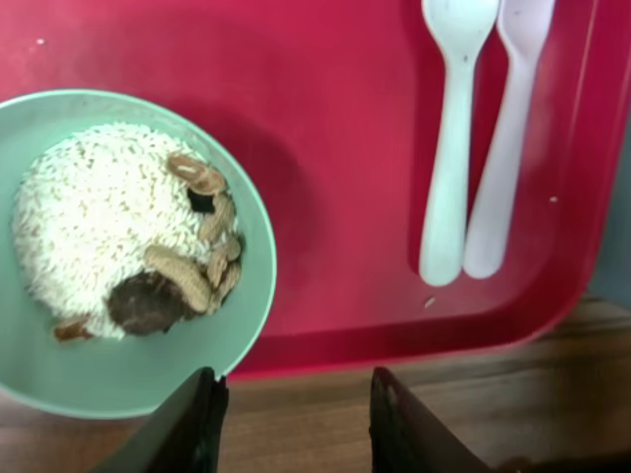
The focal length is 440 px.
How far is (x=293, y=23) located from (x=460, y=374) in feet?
0.68

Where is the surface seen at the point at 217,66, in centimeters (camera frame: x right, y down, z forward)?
(-4.0, -6.9, 17.4)

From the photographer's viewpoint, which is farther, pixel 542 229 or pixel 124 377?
pixel 542 229

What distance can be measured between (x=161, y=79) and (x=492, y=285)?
0.19 metres

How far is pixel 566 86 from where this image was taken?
0.670 ft

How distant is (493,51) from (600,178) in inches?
3.14

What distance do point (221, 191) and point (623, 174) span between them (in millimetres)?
189

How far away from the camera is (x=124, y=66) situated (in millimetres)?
168

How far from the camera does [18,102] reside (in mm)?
126

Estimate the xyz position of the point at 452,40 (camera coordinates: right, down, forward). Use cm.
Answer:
(5.6, -8.1, 18.0)

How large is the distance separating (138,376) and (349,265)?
10.7 cm

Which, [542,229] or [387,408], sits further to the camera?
[542,229]

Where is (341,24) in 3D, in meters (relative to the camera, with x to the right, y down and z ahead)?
(0.011, -0.087, 0.178)

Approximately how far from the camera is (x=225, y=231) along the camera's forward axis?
0.19 metres

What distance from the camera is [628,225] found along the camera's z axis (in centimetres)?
21.2

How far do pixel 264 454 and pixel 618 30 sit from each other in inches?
10.81

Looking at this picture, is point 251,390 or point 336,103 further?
point 251,390

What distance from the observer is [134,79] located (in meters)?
0.17

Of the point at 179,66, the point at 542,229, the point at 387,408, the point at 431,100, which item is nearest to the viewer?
the point at 387,408

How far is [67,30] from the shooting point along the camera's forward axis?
0.526ft

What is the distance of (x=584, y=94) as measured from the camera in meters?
0.21

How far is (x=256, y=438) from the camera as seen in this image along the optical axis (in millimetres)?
242

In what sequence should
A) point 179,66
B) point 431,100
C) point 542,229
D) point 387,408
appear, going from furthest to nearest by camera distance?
point 542,229 → point 431,100 → point 179,66 → point 387,408
